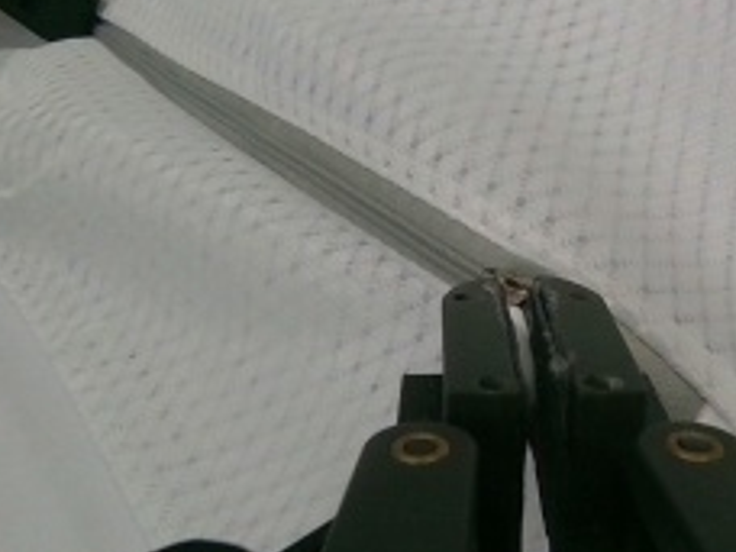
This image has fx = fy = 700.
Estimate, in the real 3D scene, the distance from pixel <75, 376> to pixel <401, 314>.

0.100 metres

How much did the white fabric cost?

Can't tell from the photo.

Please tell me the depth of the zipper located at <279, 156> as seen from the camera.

0.197 metres

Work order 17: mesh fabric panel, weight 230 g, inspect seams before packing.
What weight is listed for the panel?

The listed weight is 230 g.

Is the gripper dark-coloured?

Yes, the gripper is dark-coloured.

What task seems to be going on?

Opening or closing a zipper.

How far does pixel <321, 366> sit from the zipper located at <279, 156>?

0.072 metres

